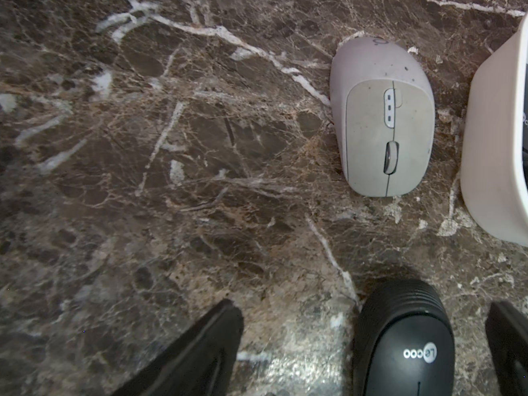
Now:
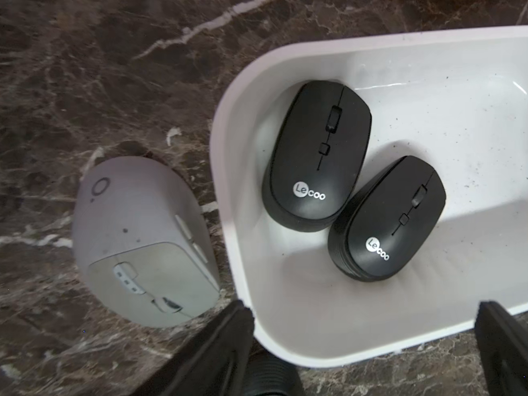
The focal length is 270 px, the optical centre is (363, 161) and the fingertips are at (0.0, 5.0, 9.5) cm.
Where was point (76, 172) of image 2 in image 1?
[338, 37]
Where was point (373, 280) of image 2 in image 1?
out of view
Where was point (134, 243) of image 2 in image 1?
[409, 80]
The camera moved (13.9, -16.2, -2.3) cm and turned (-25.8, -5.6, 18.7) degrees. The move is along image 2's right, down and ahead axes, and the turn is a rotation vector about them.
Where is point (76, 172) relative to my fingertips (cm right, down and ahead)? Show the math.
Same point in image 1: (338, 37)
Lens distortion: small
Without the rotation = (338, 37) rotated by (25.8, 5.6, -18.7) degrees = (282, -140)
Disparity in y = -140 - 172 = -312 px
Pixels from centre = -140 - 161 = -301 px
Depth = (focal length * move down - pixels from centre * move ahead) / disparity = (270 * (-16.2) - (-301) * (-2.3)) / (-312) = (-4374 - 692.3) / (-312) = -5066.3 / (-312) = 16.2 cm
Right of the camera = (x - centre x) * depth / focal length = (76 - 363) * 16.2 / 270 = -17.2 cm
Down from the camera = (y - centre y) * depth / focal length = (172 - 161) * 16.2 / 270 = 0.7 cm
Offset = (right, down, depth) - fingertips = (-17.2, 0.7, 16.2) - (0.0, 5.0, 9.5) = (-17.2, -4.3, 6.7) cm
Between the fingers? no
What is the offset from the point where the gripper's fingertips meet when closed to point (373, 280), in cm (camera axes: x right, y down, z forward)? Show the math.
Same point in image 1: out of view, so can't triangulate
Depth ~ 19.1 cm
Right of the camera ~ 0.7 cm
Down from the camera ~ 7.9 cm
Offset = (right, down, depth) - fingertips = (0.7, 7.9, 19.1) - (0.0, 5.0, 9.5) = (0.7, 2.9, 9.6) cm
Between the fingers? no
